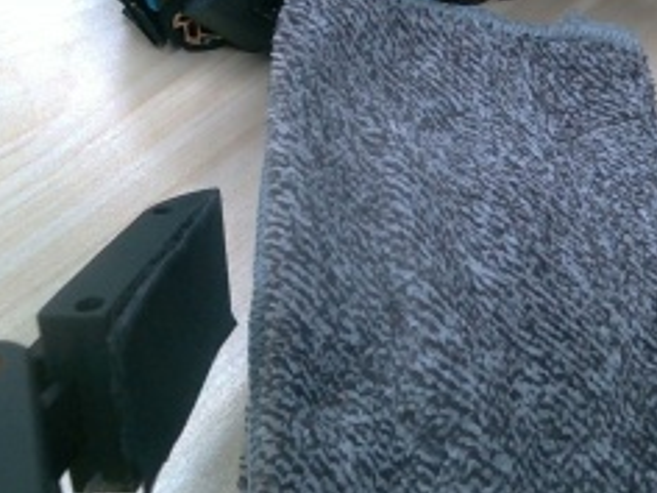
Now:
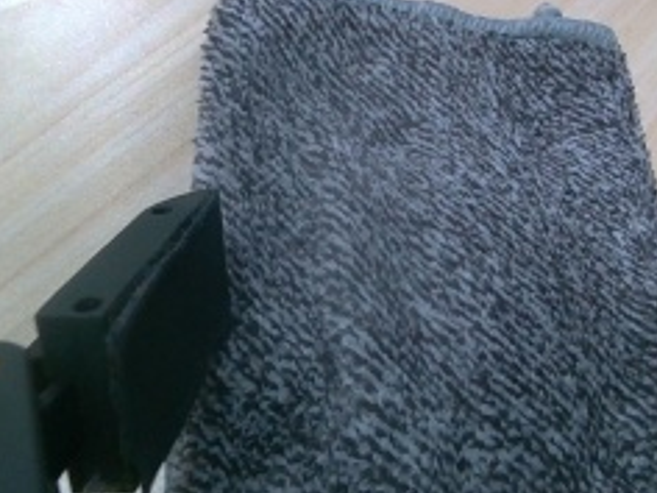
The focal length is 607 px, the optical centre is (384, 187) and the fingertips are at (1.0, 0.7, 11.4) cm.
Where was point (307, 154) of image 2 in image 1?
[367, 135]
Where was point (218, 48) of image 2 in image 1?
[289, 42]
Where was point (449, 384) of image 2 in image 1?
[501, 329]
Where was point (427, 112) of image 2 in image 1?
[470, 103]
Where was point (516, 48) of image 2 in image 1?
[548, 49]
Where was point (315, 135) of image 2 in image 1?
[375, 119]
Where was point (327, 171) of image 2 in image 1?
[387, 149]
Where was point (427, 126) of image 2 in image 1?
[471, 115]
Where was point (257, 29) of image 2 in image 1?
[322, 26]
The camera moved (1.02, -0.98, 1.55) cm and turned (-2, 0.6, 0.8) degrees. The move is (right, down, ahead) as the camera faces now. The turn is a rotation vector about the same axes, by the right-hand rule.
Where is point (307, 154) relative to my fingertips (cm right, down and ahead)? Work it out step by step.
Same point in image 1: (367, 135)
Lens distortion: small
Corrected for the turn = (367, 135) rotated by (2, -0.6, -0.8) degrees = (360, 114)
Parallax in x = 360 − 307 = 53 px
Pixels from centre = 360 − 384 = -24 px
Depth = (focal length × move right − pixels from centre × move ahead) ÷ parallax = (607 × 1.02 − (-24) × 1.55) ÷ 53 = (619.14 − (-37.2)) ÷ 53 = 656.34 ÷ 53 = 12.4 cm
Right of the camera = (x − centre x) × depth ÷ focal length = (307 − 384) × 12.4 ÷ 607 = -1.6 cm
Down from the camera = (y − centre y) × depth ÷ focal length = (154 − 187) × 12.4 ÷ 607 = -0.7 cm
From the fingertips = (right, down, depth) − fingertips = (-1.6, -0.7, 12.4) − (1.0, 0.7, 11.4) = (-2.6, -1.4, 1.0) cm
If I closed now, would that point be between the fingertips? maybe
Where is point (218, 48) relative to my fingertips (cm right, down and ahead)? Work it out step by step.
Same point in image 1: (289, 42)
Lens distortion: small
Corrected for the turn = (289, 42) rotated by (2, -0.6, -0.8) degrees = (279, 21)
Parallax in x = 279 − 218 = 61 px
Pixels from centre = 279 − 384 = -105 px
Depth = (focal length × move right − pixels from centre × move ahead) ÷ parallax = (607 × 1.02 − (-105) × 1.55) ÷ 61 = (619.14 − (-162.75)) ÷ 61 = 781.89 ÷ 61 = 12.8 cm
Right of the camera = (x − centre x) × depth ÷ focal length = (218 − 384) × 12.8 ÷ 607 = -3.5 cm
Down from the camera = (y − centre y) × depth ÷ focal length = (48 − 187) × 12.8 ÷ 607 = -2.9 cm
From the fingertips = (right, down, depth) − fingertips = (-3.5, -2.9, 12.8) − (1.0, 0.7, 11.4) = (-4.5, -3.6, 1.4) cm
If I closed now, would that point be between the fingertips? no
